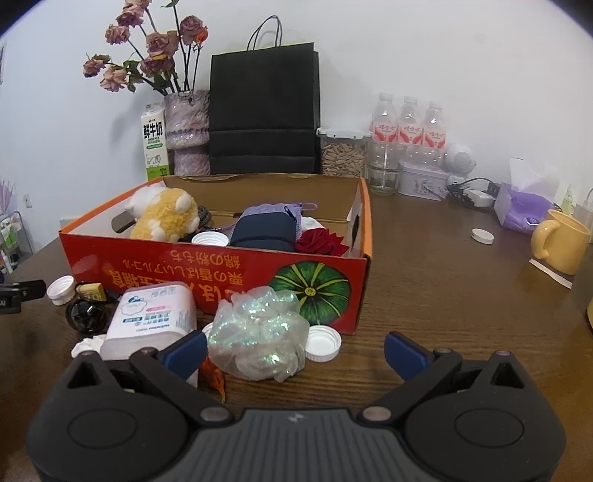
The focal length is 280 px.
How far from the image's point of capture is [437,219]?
0.44 meters

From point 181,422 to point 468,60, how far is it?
32.26 inches

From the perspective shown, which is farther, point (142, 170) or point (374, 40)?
point (142, 170)

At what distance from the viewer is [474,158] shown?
0.54 m

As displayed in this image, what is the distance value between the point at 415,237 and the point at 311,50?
43.2 cm

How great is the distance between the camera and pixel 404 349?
0.11 meters

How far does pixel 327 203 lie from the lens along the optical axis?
0.39 metres

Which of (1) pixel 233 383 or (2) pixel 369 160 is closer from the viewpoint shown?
(1) pixel 233 383

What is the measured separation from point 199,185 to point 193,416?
0.42 m

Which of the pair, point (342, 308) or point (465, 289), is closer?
point (342, 308)

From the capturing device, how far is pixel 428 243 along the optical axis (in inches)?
13.86

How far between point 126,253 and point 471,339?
0.31 m

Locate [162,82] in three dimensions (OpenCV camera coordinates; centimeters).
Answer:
(-33.6, -46.3, 51.2)

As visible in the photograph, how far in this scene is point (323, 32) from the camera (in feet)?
1.61

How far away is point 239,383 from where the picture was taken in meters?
0.17

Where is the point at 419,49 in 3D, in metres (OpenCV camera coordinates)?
(0.298, -0.534, 0.465)

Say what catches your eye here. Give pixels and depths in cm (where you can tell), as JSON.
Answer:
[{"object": "black paper bag", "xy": [265, 111], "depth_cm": 53.4}, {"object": "white-and-yellow plush toy", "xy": [163, 217], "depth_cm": 28.2}, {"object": "wipes pack", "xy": [152, 319], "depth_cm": 16.1}, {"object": "iridescent wrap ball", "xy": [259, 337], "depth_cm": 15.0}, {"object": "dark blue pouch", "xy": [263, 230], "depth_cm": 28.7}, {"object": "yellow mug", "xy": [560, 241]}]

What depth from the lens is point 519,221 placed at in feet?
1.30
